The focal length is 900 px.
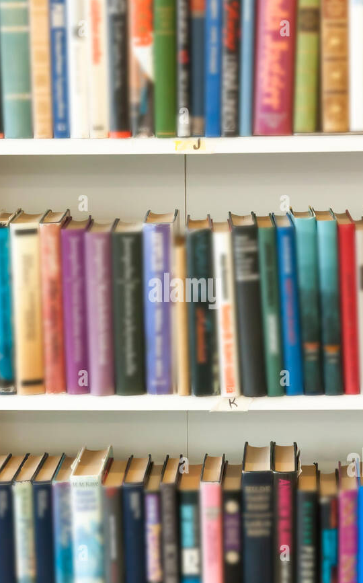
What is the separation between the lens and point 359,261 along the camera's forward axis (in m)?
1.32

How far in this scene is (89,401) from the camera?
1.35 meters

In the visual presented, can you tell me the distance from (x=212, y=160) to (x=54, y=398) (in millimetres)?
483

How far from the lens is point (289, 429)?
159 cm

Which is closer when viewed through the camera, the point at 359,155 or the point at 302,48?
the point at 302,48

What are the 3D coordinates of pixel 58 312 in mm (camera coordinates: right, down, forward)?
(-183, 31, 1347)

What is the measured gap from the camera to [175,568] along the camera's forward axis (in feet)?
4.55

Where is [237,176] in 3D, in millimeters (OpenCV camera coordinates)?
(95, -193, 1526)

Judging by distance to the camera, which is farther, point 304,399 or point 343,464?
point 343,464

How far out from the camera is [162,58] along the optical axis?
1.28m

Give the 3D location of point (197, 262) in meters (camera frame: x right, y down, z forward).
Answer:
(0.02, -0.04, 1.32)

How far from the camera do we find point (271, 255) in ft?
4.30

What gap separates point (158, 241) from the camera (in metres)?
1.32

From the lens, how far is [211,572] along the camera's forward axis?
1385mm

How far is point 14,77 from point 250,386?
0.56m

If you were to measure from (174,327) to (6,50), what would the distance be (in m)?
0.46

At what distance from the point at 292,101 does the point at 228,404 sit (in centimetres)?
45

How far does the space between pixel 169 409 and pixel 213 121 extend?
0.42m

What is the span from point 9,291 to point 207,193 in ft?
1.28

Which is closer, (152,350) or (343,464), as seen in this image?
(152,350)

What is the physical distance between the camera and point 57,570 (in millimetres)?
1401
